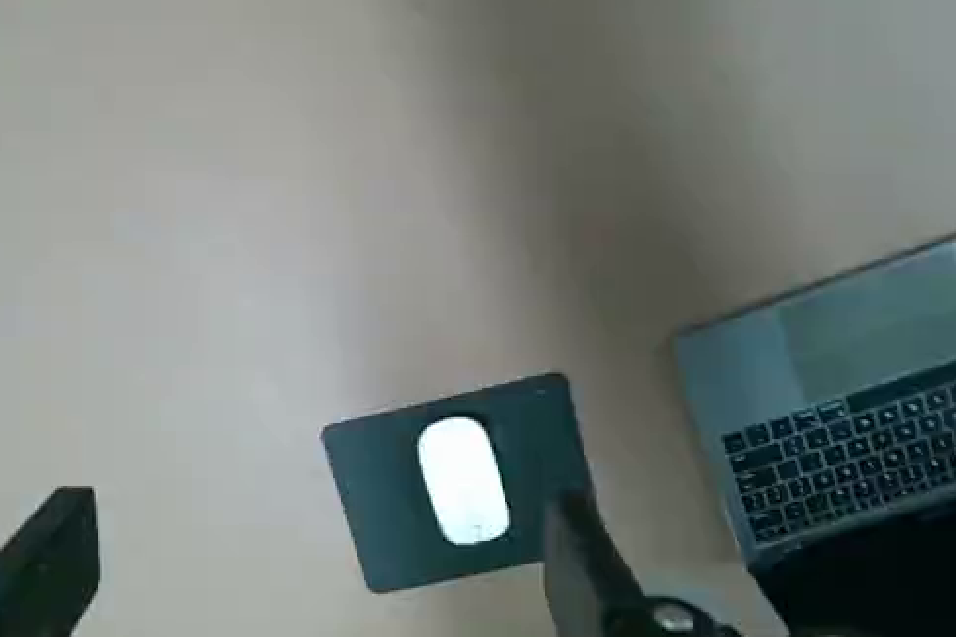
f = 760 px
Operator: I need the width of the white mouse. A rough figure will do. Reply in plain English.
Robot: 6 cm
